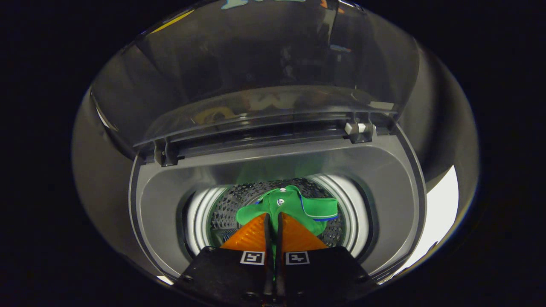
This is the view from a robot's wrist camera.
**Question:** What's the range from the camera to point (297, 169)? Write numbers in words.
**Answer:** One hundred forty-seven millimetres

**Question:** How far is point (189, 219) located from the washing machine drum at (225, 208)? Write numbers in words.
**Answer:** Sixty-six millimetres

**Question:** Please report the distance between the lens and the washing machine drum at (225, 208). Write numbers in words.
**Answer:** One hundred seventy millimetres

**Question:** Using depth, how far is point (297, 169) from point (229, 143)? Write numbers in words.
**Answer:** Eighty-one millimetres

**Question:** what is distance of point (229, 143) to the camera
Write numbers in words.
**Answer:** One hundred forty-five millimetres

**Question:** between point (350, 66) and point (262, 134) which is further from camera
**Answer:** Point (262, 134)

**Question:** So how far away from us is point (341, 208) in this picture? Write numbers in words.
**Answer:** One hundred sixty millimetres

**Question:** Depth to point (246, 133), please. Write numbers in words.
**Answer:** One hundred forty-five millimetres

